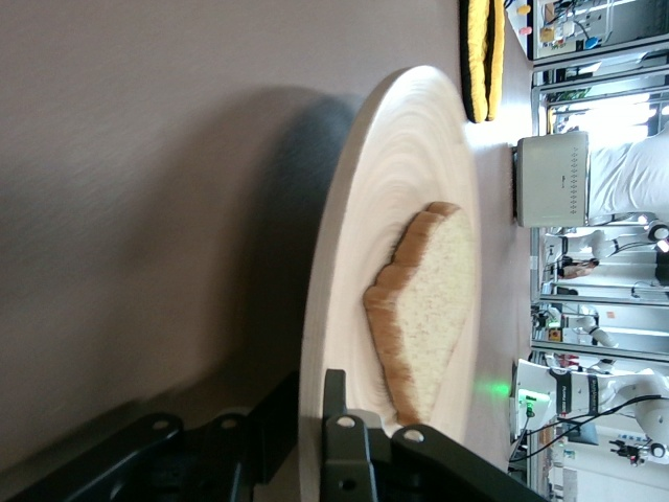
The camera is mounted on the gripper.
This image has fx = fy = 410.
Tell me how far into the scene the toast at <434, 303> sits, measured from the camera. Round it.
27 cm

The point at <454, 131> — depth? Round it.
28 cm

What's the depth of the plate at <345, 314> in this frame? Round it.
21 cm

